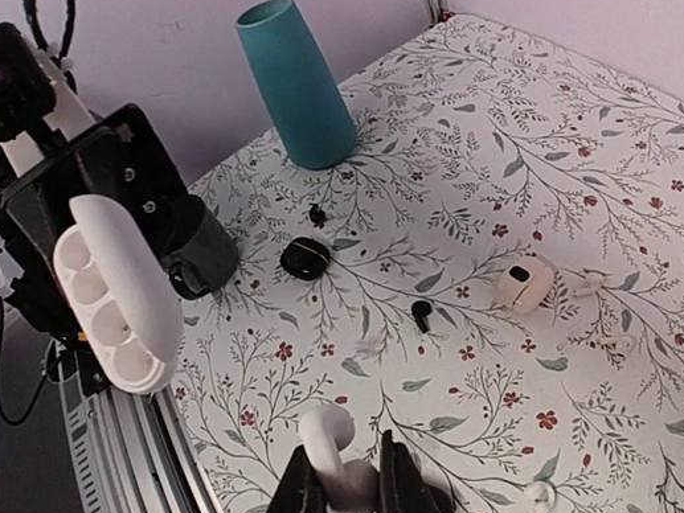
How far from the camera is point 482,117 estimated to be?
1.782 ft

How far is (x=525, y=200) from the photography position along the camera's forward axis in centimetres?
44.9

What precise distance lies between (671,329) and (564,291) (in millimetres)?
109

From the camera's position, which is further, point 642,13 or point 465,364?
point 642,13

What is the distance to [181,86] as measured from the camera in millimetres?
624

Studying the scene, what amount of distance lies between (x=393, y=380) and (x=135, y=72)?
542mm

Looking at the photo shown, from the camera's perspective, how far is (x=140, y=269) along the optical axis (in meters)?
0.124

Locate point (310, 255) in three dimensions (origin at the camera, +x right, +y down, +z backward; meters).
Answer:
(-0.033, -0.001, -0.476)

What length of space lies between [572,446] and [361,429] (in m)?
0.177

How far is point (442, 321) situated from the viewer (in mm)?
407

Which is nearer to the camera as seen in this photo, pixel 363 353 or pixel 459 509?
pixel 459 509

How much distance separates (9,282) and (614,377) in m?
0.599

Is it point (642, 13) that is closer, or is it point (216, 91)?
point (642, 13)

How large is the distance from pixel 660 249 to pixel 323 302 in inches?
13.60

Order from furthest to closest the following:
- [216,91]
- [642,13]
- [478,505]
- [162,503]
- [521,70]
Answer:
[216,91] > [521,70] > [642,13] > [162,503] > [478,505]

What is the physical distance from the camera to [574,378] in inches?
13.11

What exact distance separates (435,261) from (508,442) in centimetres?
19.3

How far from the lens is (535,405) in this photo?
1.095 ft

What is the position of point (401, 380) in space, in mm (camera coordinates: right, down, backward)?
(52, 110, -388)

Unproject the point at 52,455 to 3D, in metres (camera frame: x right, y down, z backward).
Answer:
(-0.362, 0.255, -0.450)

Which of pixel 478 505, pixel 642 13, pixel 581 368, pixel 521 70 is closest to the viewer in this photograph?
pixel 478 505

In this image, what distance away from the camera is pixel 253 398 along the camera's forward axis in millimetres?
424

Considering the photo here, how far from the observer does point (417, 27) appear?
78.0 centimetres
